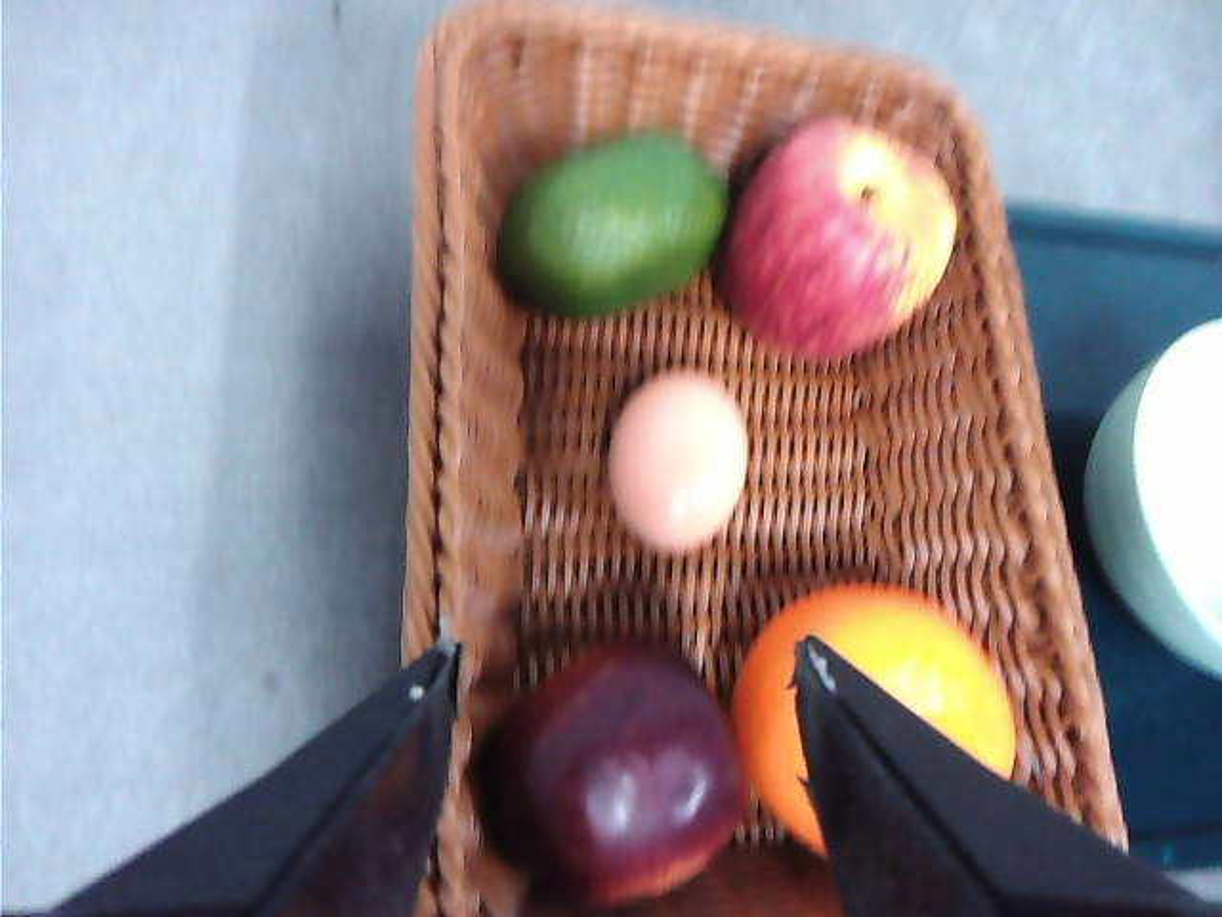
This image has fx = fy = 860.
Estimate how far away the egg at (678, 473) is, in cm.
27.7
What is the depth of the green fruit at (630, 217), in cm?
27.7
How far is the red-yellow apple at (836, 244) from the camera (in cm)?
27.8
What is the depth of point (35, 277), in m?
0.276
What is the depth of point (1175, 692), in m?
0.338
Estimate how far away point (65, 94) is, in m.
0.296
